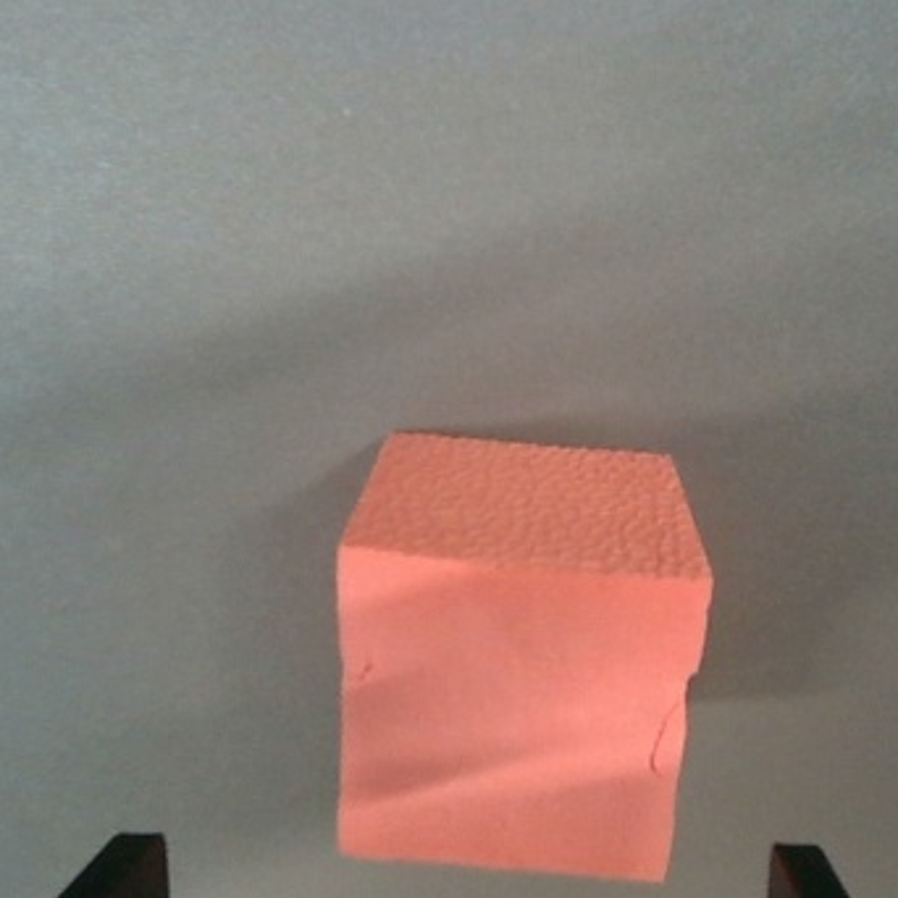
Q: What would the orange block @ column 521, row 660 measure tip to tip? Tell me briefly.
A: About 8.0cm, I think.
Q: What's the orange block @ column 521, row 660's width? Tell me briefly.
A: Looks like 5.7cm.
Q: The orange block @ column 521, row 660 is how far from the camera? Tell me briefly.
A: About 16.3cm from the camera.
